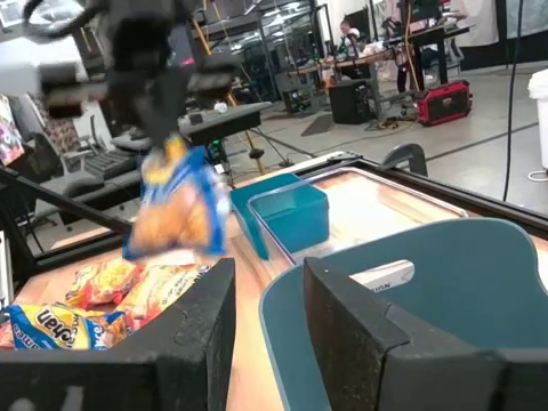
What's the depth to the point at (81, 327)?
32.2 cm
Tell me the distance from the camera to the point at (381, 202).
63.8 cm
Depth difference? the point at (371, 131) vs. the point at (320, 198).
387.4 cm
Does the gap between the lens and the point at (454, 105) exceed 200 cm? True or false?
true
